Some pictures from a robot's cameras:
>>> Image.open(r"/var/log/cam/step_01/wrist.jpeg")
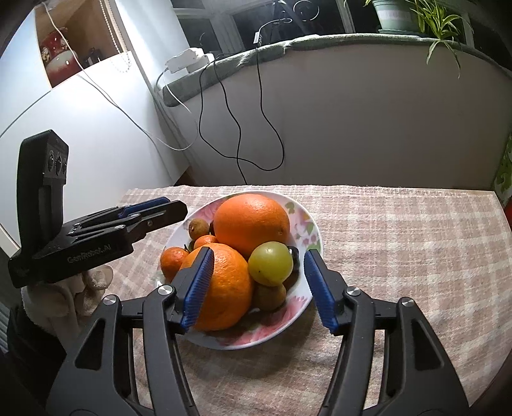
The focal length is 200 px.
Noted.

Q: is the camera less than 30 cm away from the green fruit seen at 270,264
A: yes
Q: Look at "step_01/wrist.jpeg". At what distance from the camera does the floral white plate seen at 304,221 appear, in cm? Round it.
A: 19 cm
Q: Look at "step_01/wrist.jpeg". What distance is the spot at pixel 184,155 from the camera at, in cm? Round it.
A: 71 cm
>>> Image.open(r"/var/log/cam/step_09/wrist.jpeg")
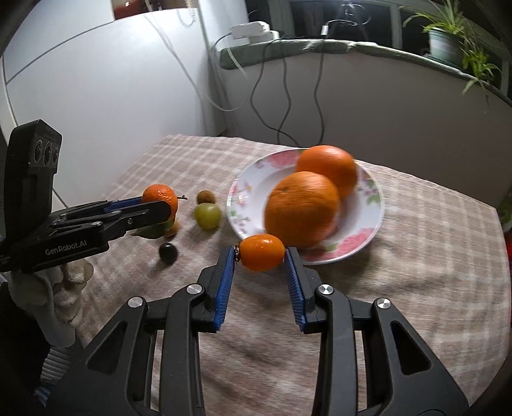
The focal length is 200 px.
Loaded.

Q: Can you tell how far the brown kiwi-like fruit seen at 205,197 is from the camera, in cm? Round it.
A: 26 cm
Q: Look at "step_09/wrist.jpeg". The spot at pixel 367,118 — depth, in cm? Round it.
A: 46 cm
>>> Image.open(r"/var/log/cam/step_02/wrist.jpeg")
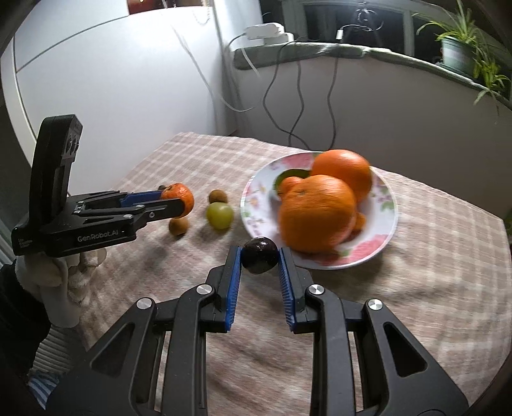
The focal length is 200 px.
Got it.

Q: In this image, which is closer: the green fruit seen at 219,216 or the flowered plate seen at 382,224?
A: the flowered plate
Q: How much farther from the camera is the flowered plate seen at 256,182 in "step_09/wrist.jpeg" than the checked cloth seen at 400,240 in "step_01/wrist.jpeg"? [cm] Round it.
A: 9 cm
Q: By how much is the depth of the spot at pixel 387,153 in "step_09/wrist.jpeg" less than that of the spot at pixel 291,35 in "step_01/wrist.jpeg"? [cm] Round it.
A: 36 cm
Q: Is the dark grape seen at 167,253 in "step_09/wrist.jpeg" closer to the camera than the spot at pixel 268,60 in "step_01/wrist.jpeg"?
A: yes
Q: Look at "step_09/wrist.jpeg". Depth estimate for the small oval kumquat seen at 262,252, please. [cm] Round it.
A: 11 cm
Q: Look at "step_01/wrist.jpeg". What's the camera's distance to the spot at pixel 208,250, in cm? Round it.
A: 12 cm
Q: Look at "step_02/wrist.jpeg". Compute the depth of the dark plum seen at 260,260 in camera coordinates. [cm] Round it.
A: 11 cm
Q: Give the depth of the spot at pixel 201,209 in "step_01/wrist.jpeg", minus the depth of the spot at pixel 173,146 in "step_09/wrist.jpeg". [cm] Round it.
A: -19 cm
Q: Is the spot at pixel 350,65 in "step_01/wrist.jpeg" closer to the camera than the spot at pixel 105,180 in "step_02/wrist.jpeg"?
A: yes
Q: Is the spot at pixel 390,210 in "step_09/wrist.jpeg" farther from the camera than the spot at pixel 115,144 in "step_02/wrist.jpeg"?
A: no
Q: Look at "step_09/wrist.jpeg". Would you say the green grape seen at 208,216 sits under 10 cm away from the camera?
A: no
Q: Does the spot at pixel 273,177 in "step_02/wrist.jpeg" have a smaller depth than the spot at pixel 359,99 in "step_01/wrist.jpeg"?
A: yes
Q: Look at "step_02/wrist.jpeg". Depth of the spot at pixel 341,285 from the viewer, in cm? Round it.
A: 16 cm
